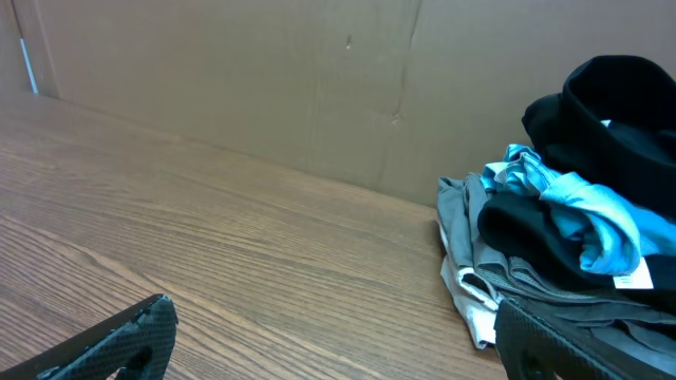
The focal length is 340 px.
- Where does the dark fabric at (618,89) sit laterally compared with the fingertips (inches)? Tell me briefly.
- 10.9 inches right or so.
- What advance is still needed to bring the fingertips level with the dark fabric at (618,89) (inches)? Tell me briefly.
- 10.8 inches forward.
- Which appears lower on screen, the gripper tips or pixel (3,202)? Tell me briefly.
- The gripper tips are lower in the photo.
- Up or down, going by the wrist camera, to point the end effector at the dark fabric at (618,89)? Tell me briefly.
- Up, as the camera sees it.
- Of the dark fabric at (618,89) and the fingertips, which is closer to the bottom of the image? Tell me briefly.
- The fingertips are nearer the bottom of the image than the dark fabric at (618,89).
